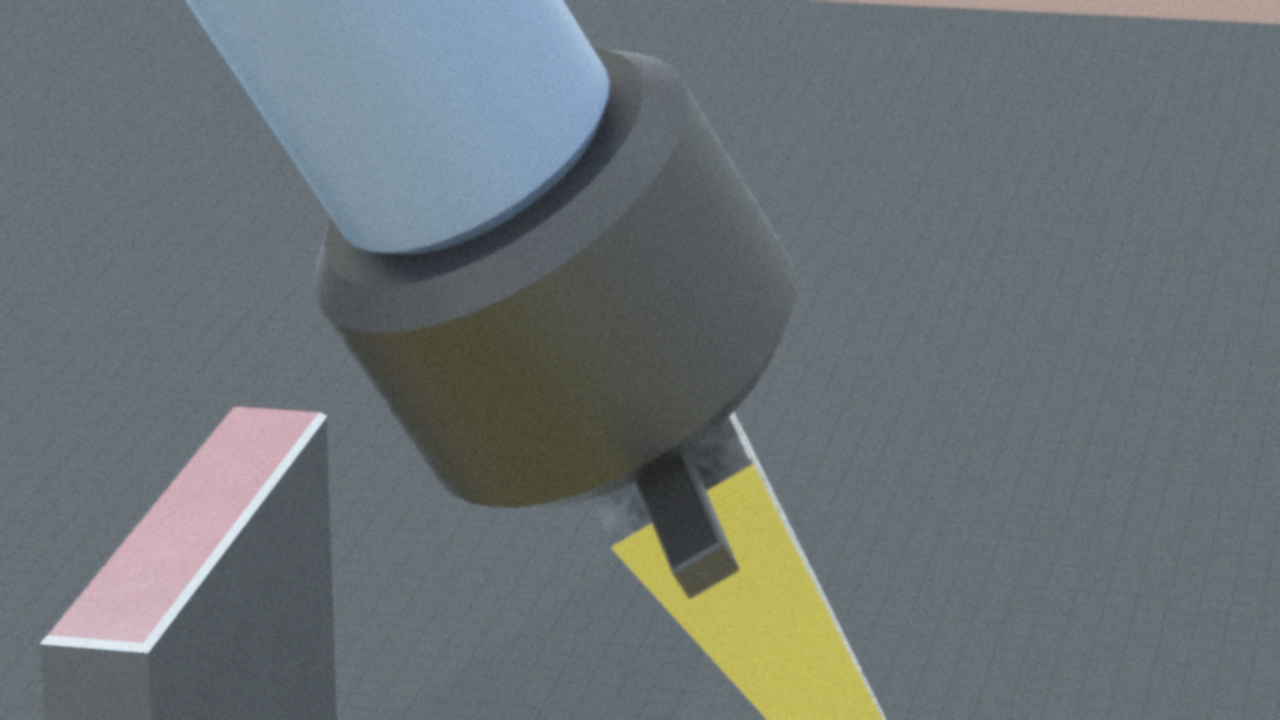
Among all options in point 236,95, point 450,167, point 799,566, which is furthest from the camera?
point 236,95

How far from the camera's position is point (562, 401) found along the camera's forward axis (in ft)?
2.057

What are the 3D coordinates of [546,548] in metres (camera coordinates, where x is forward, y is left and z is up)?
(3.617, 0.079, -0.158)

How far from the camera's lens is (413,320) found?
624 mm

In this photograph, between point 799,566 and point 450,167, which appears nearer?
point 450,167

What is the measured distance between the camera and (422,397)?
0.634m

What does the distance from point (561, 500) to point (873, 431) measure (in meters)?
3.232

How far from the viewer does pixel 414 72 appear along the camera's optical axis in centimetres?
60.8

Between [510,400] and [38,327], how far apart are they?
11.645ft

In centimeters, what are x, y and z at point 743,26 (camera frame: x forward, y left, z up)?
(509.1, -12.2, 39.4)

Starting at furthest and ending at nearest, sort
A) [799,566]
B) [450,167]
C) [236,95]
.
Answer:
[236,95] > [799,566] > [450,167]

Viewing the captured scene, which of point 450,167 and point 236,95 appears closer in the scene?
point 450,167

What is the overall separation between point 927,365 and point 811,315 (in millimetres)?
173

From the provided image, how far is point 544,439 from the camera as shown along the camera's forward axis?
0.631 m

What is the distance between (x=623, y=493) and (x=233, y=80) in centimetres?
428.3

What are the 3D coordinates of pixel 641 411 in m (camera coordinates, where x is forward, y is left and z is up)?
(0.630, 0.000, -0.008)

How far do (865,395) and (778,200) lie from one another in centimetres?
57.1

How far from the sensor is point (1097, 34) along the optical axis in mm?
5050

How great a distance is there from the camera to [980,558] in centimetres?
359.1

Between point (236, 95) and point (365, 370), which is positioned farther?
point (236, 95)

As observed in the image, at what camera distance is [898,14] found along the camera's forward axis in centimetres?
513.5

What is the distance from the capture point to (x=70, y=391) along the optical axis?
397.0 centimetres
